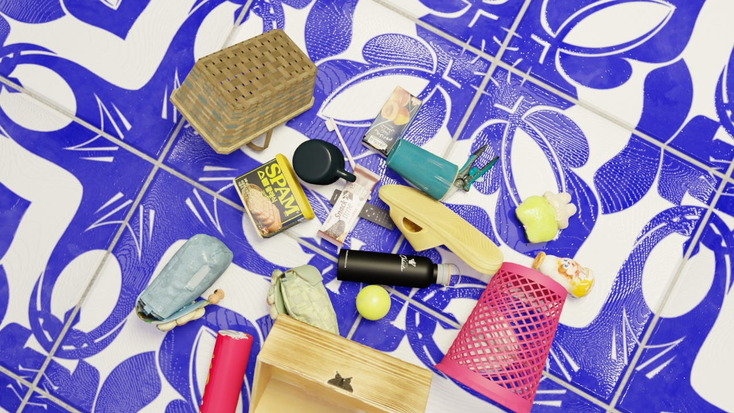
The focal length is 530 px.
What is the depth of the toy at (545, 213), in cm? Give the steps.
Edge pixels: (524, 232), (576, 207)
Real span parallel to the image plane ≈ 10.9 cm
Span in the image = √((576 − 524)² + (232 − 207)²) = 58 px
Depth = focal length × real span ÷ span in the image = 530 × 10.9 ÷ 58 = 99.6 cm
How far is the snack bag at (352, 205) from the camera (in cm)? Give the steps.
Edge pixels: (369, 170), (328, 241)
Real span parallel to the image plane ≈ 15.8 cm
Span in the image = √((369 − 328)² + (241 − 170)²) = 82 px
Depth = focal length × real span ÷ span in the image = 530 × 15.8 ÷ 82 = 102.1 cm
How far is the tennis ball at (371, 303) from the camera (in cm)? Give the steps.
Edge pixels: (373, 284), (373, 320)
Real span parallel to the image plane ≈ 6.8 cm
Span in the image = 320 − 284 = 36 px
Depth = focal length × real span ÷ span in the image = 530 × 6.8 ÷ 36 = 100.1 cm
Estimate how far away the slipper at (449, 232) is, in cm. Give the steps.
Edge pixels: (378, 190), (495, 273)
Real span parallel to the image plane ≈ 26.7 cm
Span in the image = √((495 − 378)² + (273 − 190)²) = 143 px
Depth = focal length × real span ÷ span in the image = 530 × 26.7 ÷ 143 = 99.0 cm
